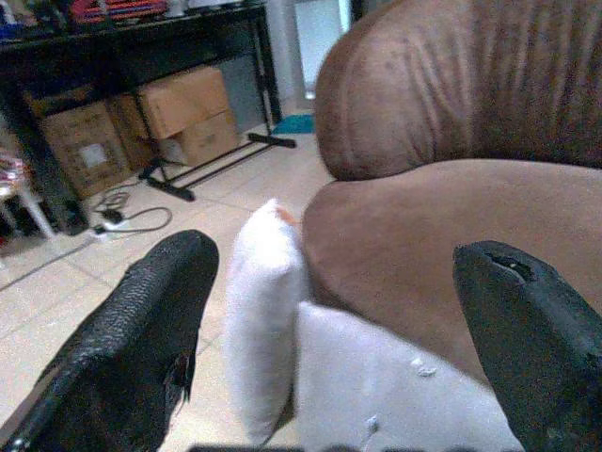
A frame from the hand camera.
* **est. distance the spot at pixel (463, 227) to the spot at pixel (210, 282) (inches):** 19.5
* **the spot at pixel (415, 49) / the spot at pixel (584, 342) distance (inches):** 30.6
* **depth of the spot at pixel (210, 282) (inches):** 3.9
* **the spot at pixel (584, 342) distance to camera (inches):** 2.4
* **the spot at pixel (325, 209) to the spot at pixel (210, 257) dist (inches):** 23.4
